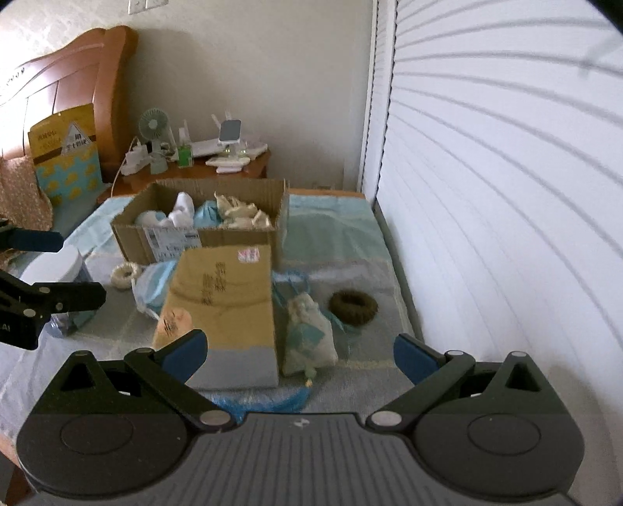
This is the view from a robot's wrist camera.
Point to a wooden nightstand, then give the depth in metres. column 203, row 171, 0.811 meters
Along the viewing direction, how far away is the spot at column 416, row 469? Approximately 0.037 meters.
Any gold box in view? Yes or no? yes
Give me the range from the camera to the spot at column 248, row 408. That's 0.214 meters.
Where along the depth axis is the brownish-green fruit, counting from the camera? There isn't a brownish-green fruit in this view.
